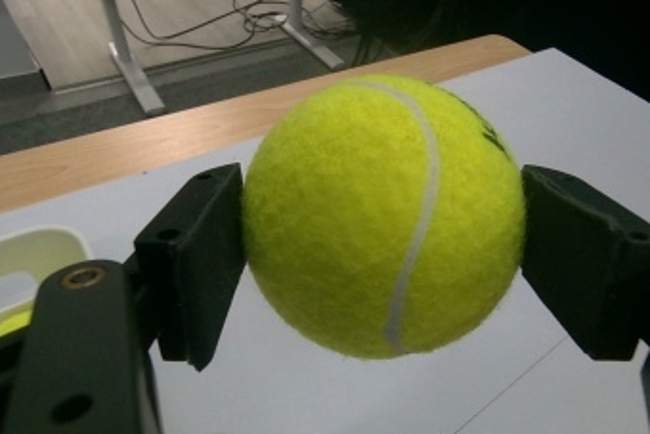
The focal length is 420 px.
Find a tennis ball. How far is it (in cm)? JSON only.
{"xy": [383, 205], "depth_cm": 6.7}
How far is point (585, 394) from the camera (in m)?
0.270
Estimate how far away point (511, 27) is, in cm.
138.3
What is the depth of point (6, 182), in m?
0.358
